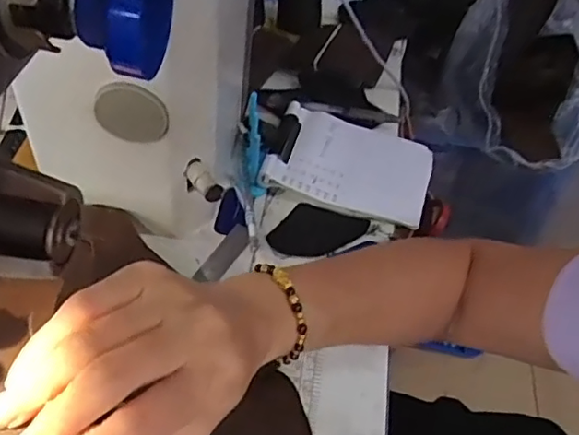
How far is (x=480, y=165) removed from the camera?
2.616 feet

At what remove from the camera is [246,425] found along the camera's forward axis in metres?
0.384

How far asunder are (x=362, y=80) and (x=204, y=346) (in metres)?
0.441

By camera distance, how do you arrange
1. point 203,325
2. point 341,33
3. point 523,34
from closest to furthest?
point 203,325
point 341,33
point 523,34

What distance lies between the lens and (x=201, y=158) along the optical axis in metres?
0.427

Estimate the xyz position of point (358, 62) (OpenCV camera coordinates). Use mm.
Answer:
(70, -158, 593)

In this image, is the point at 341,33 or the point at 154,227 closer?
the point at 154,227

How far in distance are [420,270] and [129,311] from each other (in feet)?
0.722

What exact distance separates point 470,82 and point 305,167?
0.336 meters

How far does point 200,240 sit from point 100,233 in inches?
3.48

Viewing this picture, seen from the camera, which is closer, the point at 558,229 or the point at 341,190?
the point at 341,190

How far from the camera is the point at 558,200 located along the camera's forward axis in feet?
2.695

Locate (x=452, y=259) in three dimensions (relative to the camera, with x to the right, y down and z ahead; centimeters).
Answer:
(11.0, 2.8, 39.5)

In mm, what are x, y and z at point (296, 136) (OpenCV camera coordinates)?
(6, -76, 548)

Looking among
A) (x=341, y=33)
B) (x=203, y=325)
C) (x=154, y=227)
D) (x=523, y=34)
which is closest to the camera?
(x=203, y=325)

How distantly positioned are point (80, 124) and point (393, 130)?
0.297m

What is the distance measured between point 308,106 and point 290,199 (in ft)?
0.378

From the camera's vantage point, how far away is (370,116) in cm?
56.6

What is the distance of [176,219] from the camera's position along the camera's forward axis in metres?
0.475

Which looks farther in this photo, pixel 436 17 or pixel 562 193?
pixel 436 17

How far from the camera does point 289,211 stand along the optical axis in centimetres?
51.5

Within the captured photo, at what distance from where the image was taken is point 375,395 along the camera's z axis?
16.11 inches

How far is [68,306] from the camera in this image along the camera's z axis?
21.1 cm
